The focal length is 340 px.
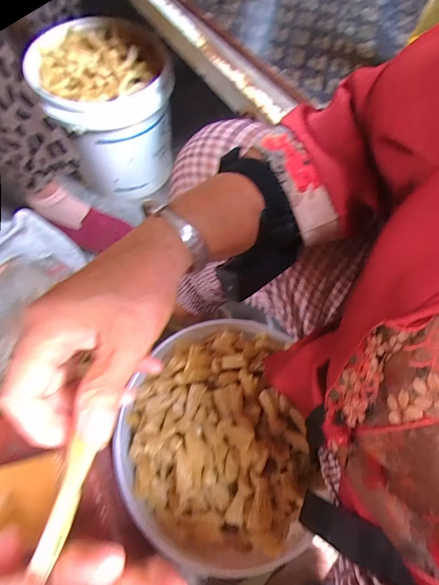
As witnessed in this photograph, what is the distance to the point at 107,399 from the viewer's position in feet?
0.566

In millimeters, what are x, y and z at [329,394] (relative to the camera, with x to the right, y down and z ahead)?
(87, 81, 269)

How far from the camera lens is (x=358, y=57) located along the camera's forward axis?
1.547 feet

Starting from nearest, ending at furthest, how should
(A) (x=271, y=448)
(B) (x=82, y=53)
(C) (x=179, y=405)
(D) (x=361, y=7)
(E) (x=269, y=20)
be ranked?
(A) (x=271, y=448)
(C) (x=179, y=405)
(E) (x=269, y=20)
(D) (x=361, y=7)
(B) (x=82, y=53)

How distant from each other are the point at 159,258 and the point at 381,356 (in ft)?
0.546

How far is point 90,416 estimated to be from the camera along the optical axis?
0.551 ft

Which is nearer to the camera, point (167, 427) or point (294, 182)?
point (294, 182)

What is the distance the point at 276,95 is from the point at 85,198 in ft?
1.700

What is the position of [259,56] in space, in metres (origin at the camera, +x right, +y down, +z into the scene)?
(0.055, -0.321, 0.461)

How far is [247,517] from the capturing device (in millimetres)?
362

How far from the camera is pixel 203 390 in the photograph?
0.398 m

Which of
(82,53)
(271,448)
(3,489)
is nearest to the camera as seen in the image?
(3,489)

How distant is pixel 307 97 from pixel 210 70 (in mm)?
144

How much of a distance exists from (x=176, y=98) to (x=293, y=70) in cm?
39.7

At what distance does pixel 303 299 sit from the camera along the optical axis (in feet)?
1.084

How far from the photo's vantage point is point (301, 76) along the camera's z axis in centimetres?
44.5

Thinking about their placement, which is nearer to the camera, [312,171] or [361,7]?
[312,171]

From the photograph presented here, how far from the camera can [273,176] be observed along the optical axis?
227 millimetres

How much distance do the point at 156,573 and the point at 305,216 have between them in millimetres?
218

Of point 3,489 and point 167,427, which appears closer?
point 3,489

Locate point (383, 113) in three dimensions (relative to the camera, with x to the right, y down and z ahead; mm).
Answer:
(105, -115, 218)

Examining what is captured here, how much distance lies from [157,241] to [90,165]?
0.595m

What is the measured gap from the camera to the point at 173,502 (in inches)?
14.88
